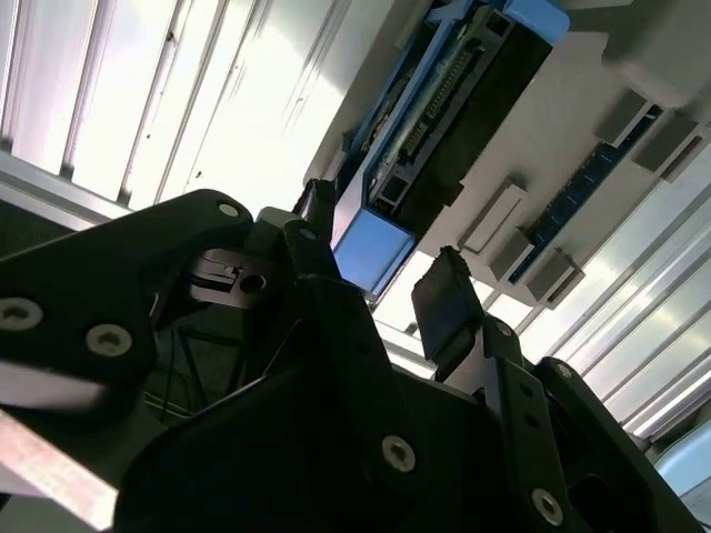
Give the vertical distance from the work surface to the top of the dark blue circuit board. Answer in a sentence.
Its top is 0.029 m up.
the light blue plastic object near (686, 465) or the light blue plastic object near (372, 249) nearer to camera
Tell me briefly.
the light blue plastic object near (372, 249)
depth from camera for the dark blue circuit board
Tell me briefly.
Estimated at 0.272 m.
